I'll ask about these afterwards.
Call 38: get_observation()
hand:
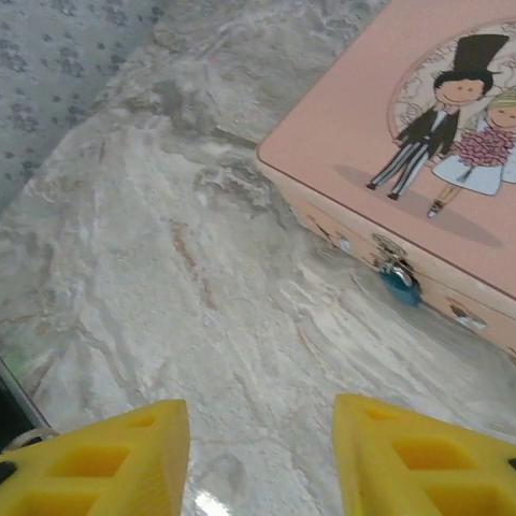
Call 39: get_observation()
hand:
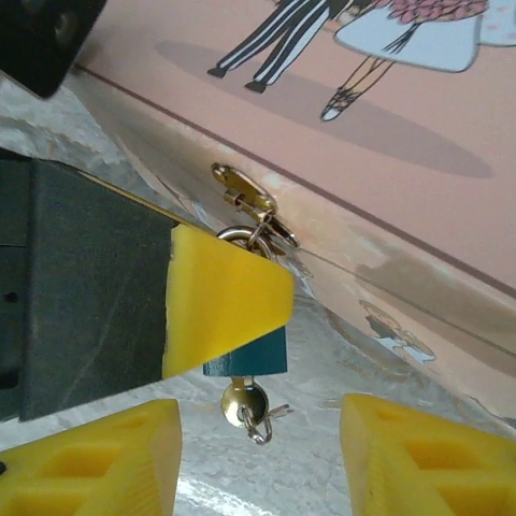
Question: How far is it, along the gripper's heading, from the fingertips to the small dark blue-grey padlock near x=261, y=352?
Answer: 2.5 cm.

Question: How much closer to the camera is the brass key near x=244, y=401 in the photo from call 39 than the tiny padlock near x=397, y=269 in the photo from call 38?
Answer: 11.8 cm.

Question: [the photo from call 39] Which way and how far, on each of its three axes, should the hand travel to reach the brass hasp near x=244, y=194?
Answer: Left 0.4 cm, up 3.8 cm, forward 4.4 cm.

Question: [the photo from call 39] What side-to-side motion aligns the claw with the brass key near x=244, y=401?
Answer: Left 0.4 cm.

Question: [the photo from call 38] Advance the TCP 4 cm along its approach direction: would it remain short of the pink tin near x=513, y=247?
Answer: Yes.

